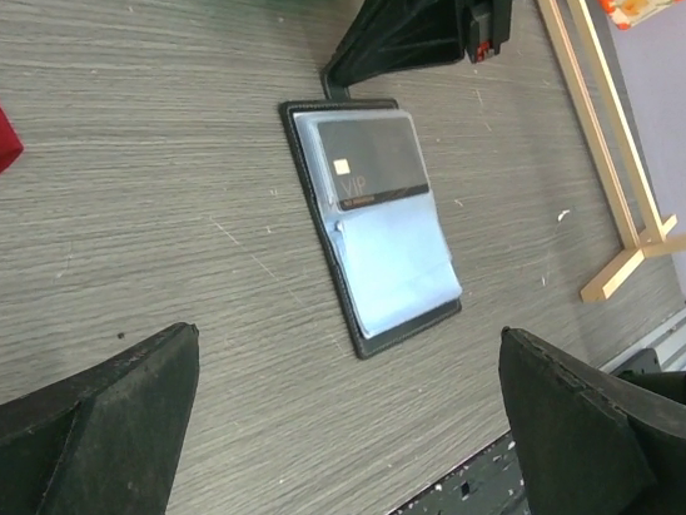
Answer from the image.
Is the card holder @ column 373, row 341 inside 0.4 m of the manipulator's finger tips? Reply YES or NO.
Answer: YES
